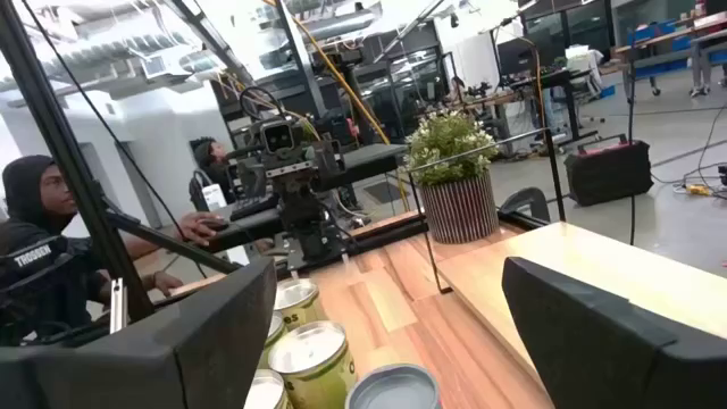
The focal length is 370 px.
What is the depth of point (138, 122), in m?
3.96
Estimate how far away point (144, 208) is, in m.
4.13
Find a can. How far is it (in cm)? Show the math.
Position in the image: (311, 359)
Edge pixels: (284, 378), (351, 358)
Size in pixels = √((351 - 284)² + (378 - 358)²) = 70 px
Real size ≈ 5.8 cm
Distance = focal length · real size / size in pixels = 370 · 5.8 / 70 = 30.7 cm
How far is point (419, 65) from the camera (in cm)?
428.0
